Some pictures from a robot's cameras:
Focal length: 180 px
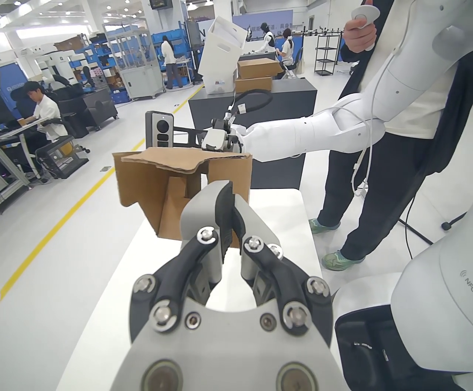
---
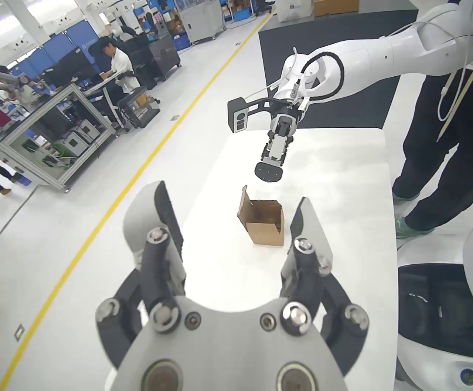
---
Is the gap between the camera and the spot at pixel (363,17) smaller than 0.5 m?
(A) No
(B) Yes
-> A
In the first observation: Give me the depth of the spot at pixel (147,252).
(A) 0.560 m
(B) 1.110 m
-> A
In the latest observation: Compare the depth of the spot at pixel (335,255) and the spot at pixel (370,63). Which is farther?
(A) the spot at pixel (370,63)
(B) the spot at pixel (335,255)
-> B
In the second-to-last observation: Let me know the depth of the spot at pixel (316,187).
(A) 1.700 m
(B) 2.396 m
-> A
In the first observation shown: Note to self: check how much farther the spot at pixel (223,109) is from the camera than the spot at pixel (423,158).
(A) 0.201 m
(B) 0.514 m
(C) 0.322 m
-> B
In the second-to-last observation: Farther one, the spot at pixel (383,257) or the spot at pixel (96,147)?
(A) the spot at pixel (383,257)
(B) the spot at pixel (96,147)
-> B
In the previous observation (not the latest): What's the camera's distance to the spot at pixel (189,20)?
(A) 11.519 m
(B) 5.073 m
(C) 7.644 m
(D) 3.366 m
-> B
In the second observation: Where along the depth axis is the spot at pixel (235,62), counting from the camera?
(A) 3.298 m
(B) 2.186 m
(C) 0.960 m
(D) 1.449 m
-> A
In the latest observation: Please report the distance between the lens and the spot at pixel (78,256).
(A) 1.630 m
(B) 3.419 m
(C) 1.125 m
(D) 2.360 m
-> A
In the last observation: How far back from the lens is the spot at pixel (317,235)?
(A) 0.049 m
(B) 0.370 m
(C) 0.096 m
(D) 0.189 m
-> C
